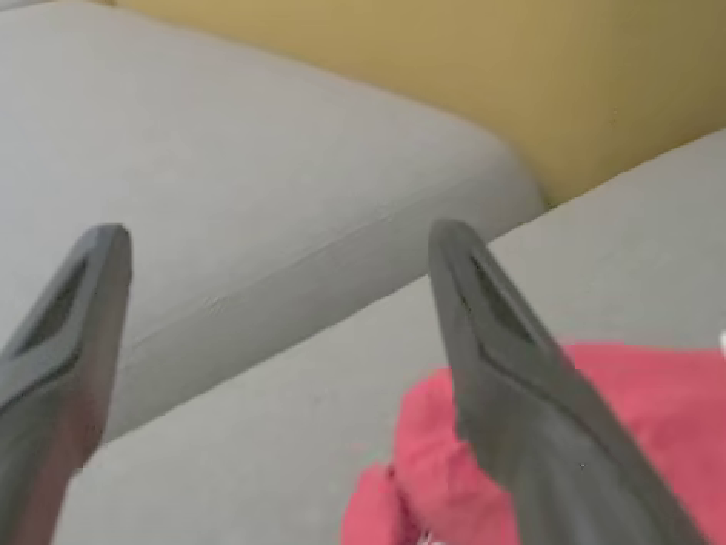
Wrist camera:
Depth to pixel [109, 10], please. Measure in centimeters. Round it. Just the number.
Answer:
124
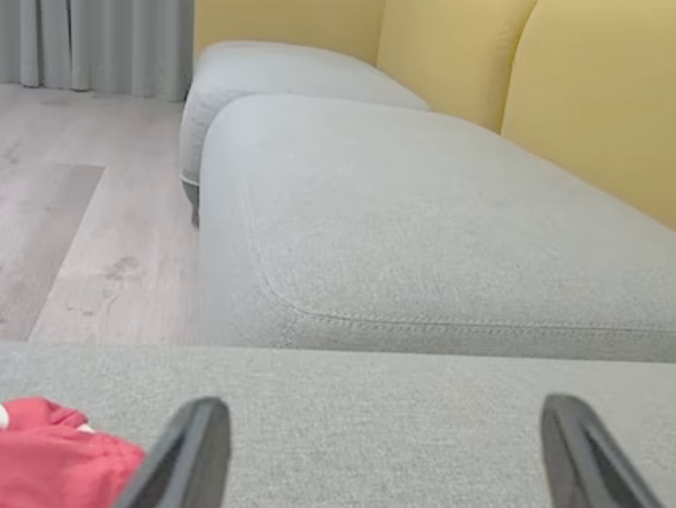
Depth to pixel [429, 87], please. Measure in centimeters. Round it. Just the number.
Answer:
215
